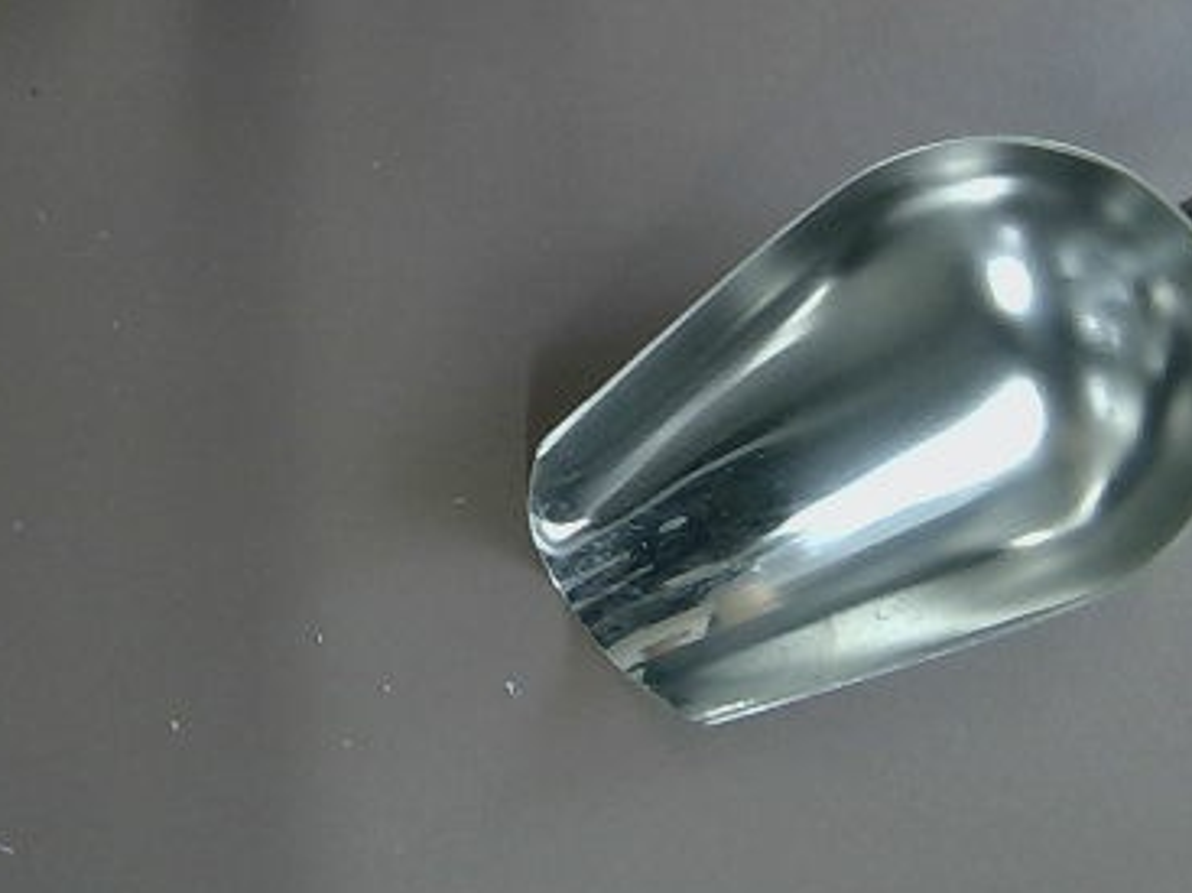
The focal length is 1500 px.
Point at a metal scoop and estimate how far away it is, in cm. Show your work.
Position in the image: (950, 407)
Edges: (976, 142), (1129, 570)
Span in pixels = √((1129 - 976)² + (570 - 142)²) = 455 px
Actual span ≈ 9.1 cm
Depth = focal length × actual span / span in pixels = 1500 × 9.1 / 455 = 30.0 cm
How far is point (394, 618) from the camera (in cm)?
33.6
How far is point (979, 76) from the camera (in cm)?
33.8
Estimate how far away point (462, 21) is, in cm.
33.8
